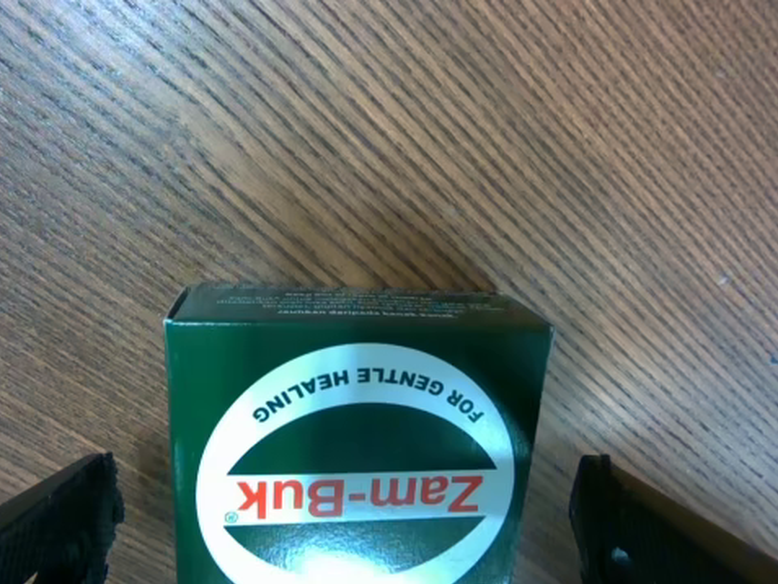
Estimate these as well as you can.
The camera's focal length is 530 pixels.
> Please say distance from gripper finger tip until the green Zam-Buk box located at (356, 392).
Close to 2.0 cm.
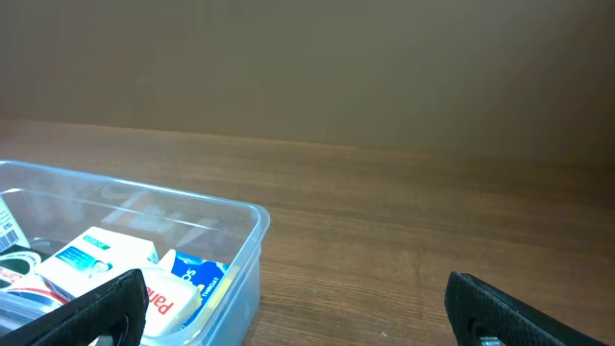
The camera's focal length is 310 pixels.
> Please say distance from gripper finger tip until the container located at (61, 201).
Close to 35.5 cm.
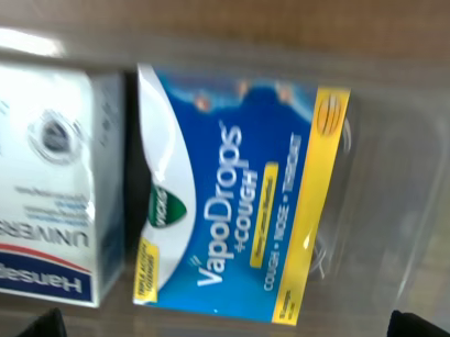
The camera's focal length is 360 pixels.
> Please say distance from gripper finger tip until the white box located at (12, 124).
Close to 11.5 cm.
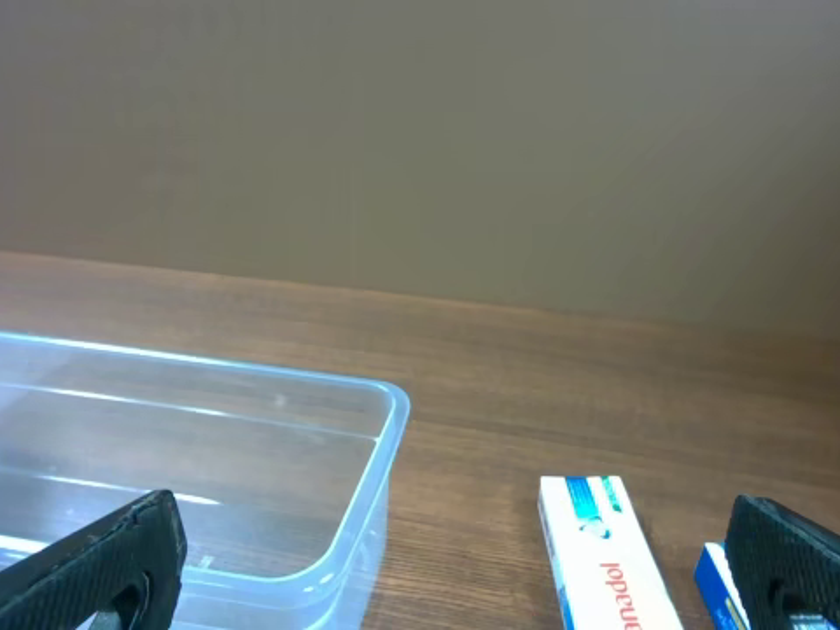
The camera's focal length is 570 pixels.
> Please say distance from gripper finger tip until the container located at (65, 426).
Close to 33.5 cm.
